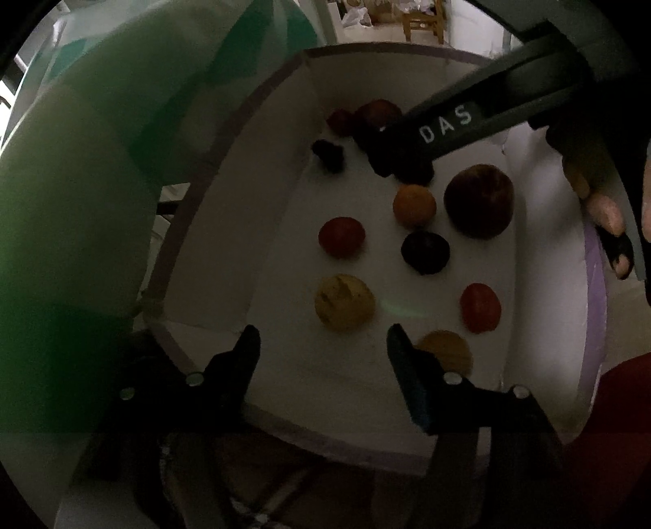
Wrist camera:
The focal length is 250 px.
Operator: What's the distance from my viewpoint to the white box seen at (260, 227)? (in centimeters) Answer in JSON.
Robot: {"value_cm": 22.9}
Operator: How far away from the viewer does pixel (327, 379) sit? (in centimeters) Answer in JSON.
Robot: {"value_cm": 18.7}
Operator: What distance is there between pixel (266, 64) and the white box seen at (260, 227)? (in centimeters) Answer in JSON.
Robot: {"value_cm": 15.9}
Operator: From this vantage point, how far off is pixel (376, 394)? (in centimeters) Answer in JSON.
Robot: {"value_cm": 17.0}
